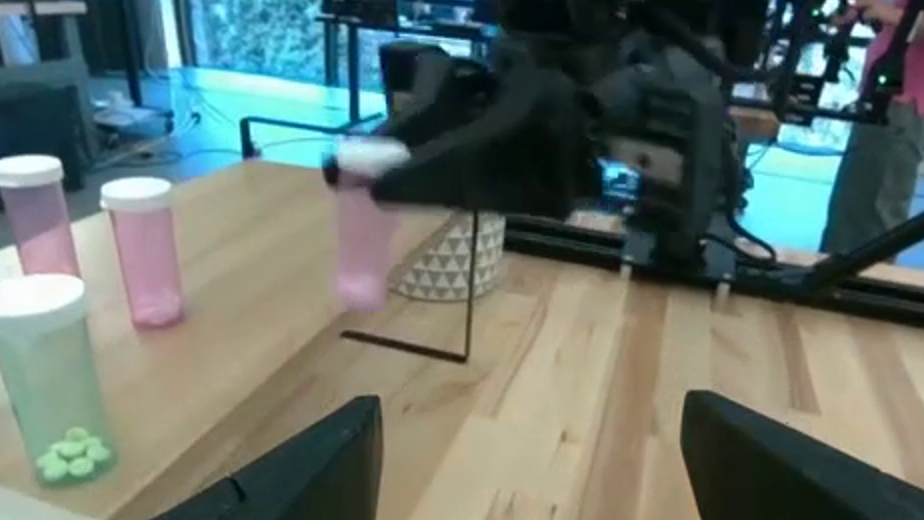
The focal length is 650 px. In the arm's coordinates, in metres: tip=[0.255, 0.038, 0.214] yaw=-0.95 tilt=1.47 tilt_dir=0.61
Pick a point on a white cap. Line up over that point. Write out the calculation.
White cap: at (29, 307)
Where the gripper would land: below the image
Error right in the image ~ -0.131 m
Error up in the image ~ 0.068 m
Image right, in the arm's axes = (cos(yaw), sin(yaw)) = (cos(-0.95), sin(-0.95)) = (0.582, -0.813)
Image up, in the arm's axes = (-sin(yaw), cos(yaw)) = (0.813, 0.582)
Move = error right * image right + error up * image up = -0.131 * (0.582, -0.813) + 0.068 * (0.813, 0.582) = (-0.021, 0.146) m
New position = tip + move = (0.255, 0.038) + (-0.021, 0.146) = (0.234, 0.184) m
Distance to move = sqrt((-0.021)**2 + 0.146**2) = 0.148 m
Lined up before moving (within 0.02 m)? 0.148 >= 0.02, so no
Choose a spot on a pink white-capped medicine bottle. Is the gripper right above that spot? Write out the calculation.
Pink white-capped medicine bottle: at (371, 155)
Where the gripper would land: below the image
Error right in the image ~ -0.050 m
Error up in the image ~ 0.152 m
Image right, in the arm's axes = (cos(yaw), sin(yaw)) = (cos(-0.95), sin(-0.95)) = (0.582, -0.813)
Image up, in the arm's axes = (-sin(yaw), cos(yaw)) = (0.813, 0.582)
Move = error right * image right + error up * image up = -0.050 * (0.582, -0.813) + 0.152 * (0.813, 0.582) = (0.094, 0.129) m
New position = tip + move = (0.255, 0.038) + (0.094, 0.129) = (0.349, 0.167) m
Distance to move = sqrt(0.094**2 + 0.129**2) = 0.160 m
Lined up (within 0.02 m)? 0.160 >= 0.02, so no
